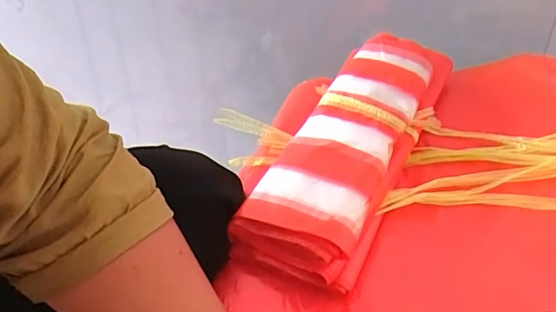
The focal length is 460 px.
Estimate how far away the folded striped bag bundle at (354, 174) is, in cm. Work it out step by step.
Edge pixels: (408, 41), (273, 269)
True size ≈ 27.4 cm
Apparent size = √((408 − 273)² + (269 − 41)²) = 265 px
Distance = focal length × true size ÷ apparent size = 460 × 27.4 ÷ 265 = 47.6 cm
